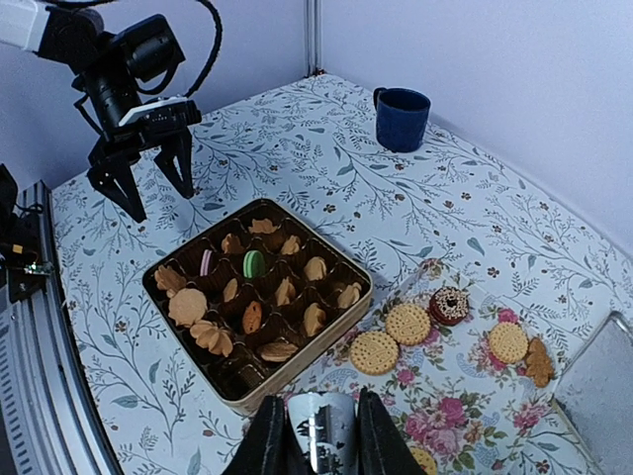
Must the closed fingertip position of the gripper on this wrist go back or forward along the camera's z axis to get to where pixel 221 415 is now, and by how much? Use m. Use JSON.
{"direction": "forward", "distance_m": 0.189}

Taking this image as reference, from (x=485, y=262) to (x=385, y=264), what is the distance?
134 mm

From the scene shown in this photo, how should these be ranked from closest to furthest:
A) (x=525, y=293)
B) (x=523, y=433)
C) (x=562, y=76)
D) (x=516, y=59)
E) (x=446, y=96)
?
(x=523, y=433), (x=525, y=293), (x=562, y=76), (x=516, y=59), (x=446, y=96)

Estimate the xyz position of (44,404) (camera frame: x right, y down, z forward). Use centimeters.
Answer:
(-31.4, 19.4, 26.4)

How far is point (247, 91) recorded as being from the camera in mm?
776

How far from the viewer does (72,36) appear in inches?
9.53

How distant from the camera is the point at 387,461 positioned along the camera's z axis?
0.058 meters

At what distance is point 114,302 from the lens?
1.192 ft

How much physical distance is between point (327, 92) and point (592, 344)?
69.1 cm

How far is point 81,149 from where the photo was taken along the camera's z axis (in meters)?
0.584

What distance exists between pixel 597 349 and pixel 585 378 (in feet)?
0.160

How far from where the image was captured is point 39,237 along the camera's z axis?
42.5cm

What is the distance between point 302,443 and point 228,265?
0.289 metres

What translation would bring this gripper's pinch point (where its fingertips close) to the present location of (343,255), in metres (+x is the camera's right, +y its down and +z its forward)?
(0.025, -0.032, 0.243)

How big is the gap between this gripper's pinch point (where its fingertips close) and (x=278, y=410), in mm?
18

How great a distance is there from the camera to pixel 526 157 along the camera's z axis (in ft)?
1.691

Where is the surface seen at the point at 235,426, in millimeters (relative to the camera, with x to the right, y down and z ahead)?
(-76, 178, 275)

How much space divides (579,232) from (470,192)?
200mm

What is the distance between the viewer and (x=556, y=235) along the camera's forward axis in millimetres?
426

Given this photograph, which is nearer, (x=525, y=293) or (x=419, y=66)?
(x=525, y=293)

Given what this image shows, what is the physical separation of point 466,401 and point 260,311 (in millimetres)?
222

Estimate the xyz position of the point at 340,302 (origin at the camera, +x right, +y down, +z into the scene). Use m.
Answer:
(0.023, 0.065, 0.326)

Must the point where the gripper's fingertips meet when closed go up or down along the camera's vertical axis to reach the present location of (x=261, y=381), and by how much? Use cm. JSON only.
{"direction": "down", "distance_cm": 6.8}

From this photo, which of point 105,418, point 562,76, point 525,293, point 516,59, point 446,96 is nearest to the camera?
point 105,418

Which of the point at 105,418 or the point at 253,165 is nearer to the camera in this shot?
the point at 105,418

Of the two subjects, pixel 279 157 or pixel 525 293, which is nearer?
pixel 525 293

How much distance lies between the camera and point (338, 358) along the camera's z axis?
31.8 centimetres
